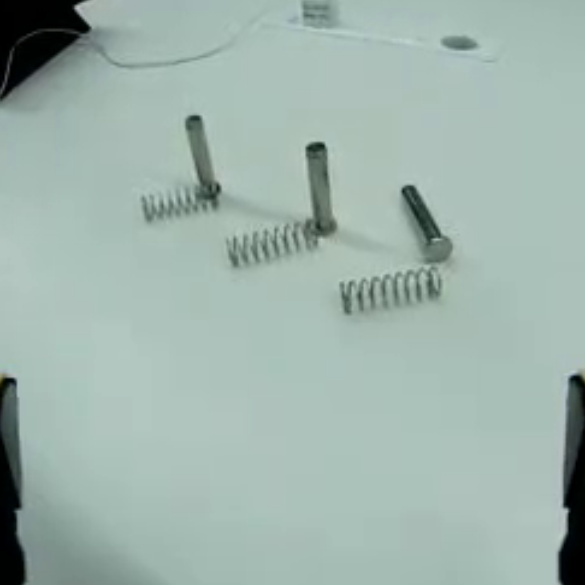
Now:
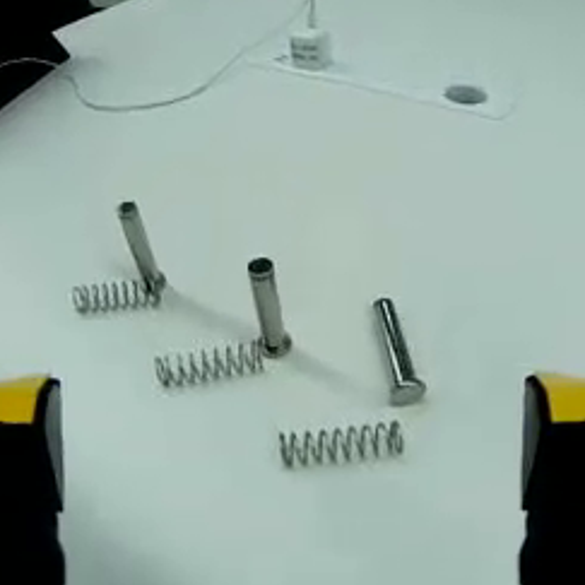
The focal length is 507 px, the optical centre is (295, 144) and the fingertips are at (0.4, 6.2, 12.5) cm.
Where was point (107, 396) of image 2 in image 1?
[182, 278]
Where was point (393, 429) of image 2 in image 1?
[432, 274]
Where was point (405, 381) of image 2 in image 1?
[435, 239]
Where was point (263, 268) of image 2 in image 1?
[318, 149]
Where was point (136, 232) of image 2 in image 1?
[199, 142]
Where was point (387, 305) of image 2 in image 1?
[411, 191]
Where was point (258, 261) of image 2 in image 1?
[314, 144]
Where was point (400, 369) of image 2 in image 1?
[430, 232]
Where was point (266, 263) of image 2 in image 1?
[320, 146]
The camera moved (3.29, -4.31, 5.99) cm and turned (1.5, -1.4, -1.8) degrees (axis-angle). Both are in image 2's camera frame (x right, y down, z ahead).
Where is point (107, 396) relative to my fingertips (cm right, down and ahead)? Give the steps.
Same point in image 1: (182, 278)
Lens distortion: too large to triangulate
Depth ≈ 21.7 cm
Right of the camera ≈ -9.3 cm
Down from the camera ≈ 12.5 cm
Offset = (right, down, depth) - fingertips = (-9.3, 12.5, 21.7) - (0.4, 6.2, 12.5) = (-9.7, 6.3, 9.2) cm
Between the fingers? no
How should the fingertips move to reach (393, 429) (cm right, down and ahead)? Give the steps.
Same point in image 1: (432, 274)
Lens distortion: too large to triangulate
Depth ≈ 18.8 cm
Right of the camera ≈ 4.2 cm
Down from the camera ≈ 12.1 cm
Offset = (right, down, depth) - fingertips = (4.2, 12.1, 18.8) - (0.4, 6.2, 12.5) = (3.8, 5.9, 6.3) cm
Between the fingers? no
